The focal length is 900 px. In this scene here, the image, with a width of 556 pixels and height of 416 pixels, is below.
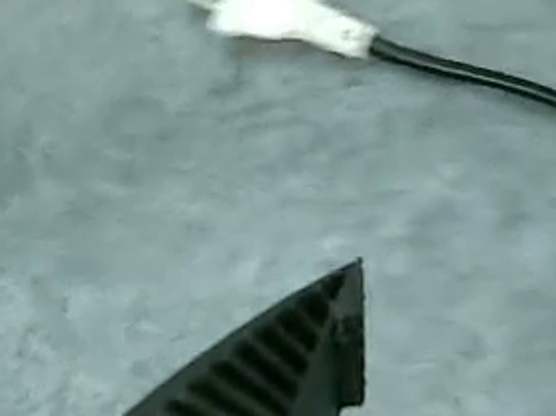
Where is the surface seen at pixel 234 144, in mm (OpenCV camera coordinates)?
(-12, -18, 253)

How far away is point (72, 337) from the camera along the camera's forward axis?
0.27m

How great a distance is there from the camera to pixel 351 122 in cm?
24.3

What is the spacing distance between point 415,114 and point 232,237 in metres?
0.06

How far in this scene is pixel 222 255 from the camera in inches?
10.12

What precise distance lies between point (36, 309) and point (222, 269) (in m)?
0.06

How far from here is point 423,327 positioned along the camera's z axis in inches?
9.61

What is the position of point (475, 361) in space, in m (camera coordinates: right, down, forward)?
(0.053, 0.042, 0.241)

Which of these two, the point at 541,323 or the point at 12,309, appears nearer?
the point at 541,323

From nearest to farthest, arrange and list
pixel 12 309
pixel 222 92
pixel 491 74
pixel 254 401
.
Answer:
pixel 254 401 < pixel 491 74 < pixel 222 92 < pixel 12 309

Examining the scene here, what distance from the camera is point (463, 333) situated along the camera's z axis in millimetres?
241

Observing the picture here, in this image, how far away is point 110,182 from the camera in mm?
264

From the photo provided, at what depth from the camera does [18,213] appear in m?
0.27

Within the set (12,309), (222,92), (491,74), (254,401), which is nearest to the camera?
(254,401)

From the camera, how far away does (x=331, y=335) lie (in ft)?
0.39

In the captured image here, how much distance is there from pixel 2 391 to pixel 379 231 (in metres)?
0.12

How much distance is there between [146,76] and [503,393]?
5.18 inches

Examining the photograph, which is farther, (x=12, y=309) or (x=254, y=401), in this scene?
(x=12, y=309)

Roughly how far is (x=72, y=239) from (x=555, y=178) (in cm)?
13.7

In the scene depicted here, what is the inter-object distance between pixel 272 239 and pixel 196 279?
25 mm

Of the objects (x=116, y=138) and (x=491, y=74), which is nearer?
(x=491, y=74)

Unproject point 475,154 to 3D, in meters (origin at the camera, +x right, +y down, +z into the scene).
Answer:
(0.052, -0.014, 0.235)

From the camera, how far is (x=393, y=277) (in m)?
0.24
